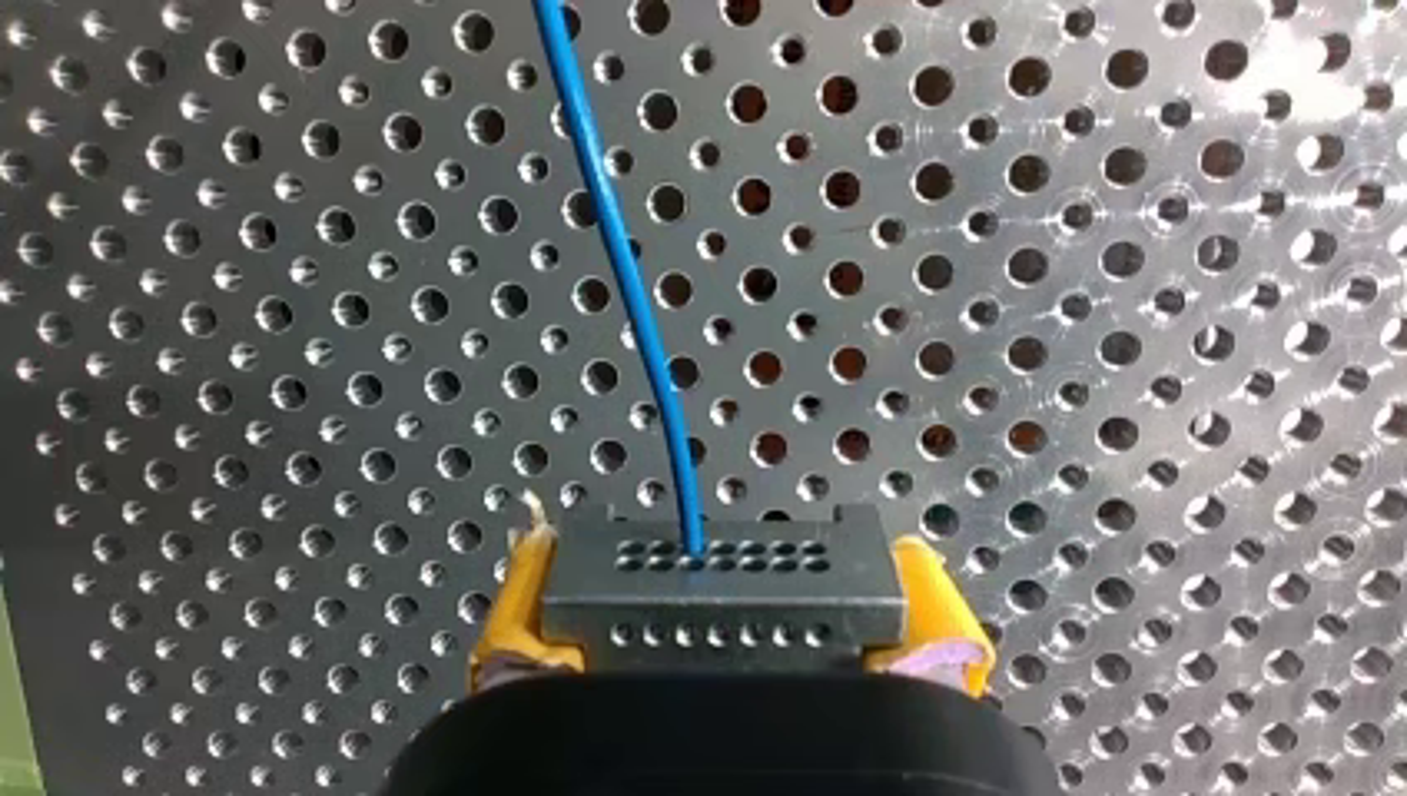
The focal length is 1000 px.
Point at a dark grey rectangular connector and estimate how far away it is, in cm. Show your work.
Location: (784, 601)
Edges: (549, 588), (897, 588)
Apparent size = 897 - 549 = 348 px
True size ≈ 4.0 cm
Depth = focal length · true size / apparent size = 1000 · 4.0 / 348 = 11.5 cm
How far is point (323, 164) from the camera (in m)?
0.237
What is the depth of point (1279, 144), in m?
0.213
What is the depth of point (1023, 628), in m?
0.248
